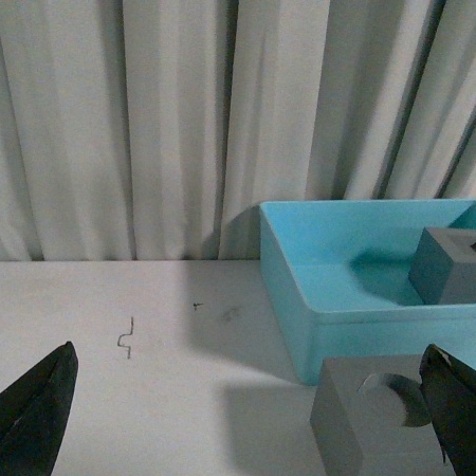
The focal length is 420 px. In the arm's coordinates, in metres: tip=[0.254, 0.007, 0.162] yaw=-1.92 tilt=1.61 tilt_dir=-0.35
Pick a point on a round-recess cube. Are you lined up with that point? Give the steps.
Round-recess cube: at (372, 434)
Where the gripper would land if lowered vertically: below the picture
Offset right in the picture ≈ 0.112 m
Offset up in the picture ≈ 0.115 m
Picture right, in the arm's axes = (cos(yaw), sin(yaw)) = (cos(-1.92), sin(-1.92)) = (-0.342, -0.940)
Picture up, in the arm's axes = (-sin(yaw), cos(yaw)) = (0.940, -0.342)
Move = offset right · picture right + offset up · picture up = 0.112 · (-0.342, -0.940) + 0.115 · (0.940, -0.342) = (0.070, -0.145) m
New position = tip + move = (0.254, 0.007) + (0.070, -0.145) = (0.324, -0.138) m
Distance to move = √(0.070² + (-0.145)²) = 0.161 m
Lined up (within 0.02 m)? 0.161 ≥ 0.02, so no
